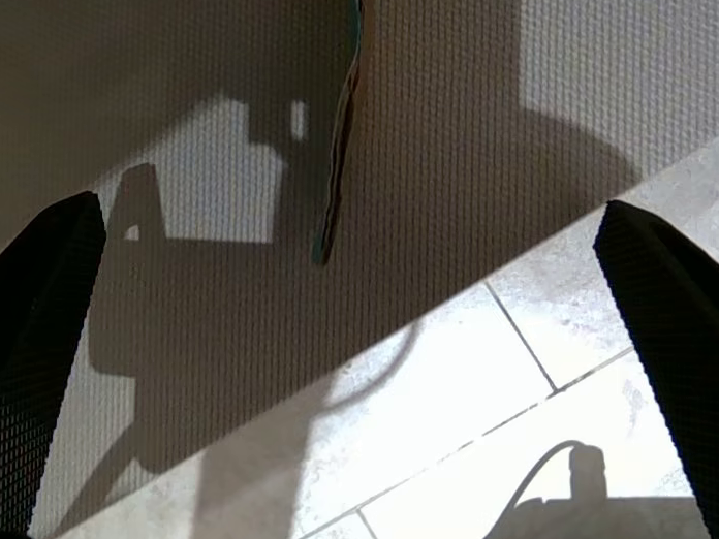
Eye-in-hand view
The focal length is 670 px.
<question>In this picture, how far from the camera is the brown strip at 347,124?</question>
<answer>roughly 160 millimetres</answer>
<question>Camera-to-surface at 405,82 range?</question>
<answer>roughly 160 millimetres</answer>
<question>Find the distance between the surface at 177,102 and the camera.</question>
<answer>roughly 160 millimetres</answer>
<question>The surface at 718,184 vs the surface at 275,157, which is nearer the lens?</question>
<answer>the surface at 275,157</answer>
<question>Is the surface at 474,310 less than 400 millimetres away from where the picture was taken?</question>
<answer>no</answer>
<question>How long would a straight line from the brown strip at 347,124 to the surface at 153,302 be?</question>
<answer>roughly 64 millimetres</answer>
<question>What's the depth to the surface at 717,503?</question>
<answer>roughly 97 millimetres</answer>
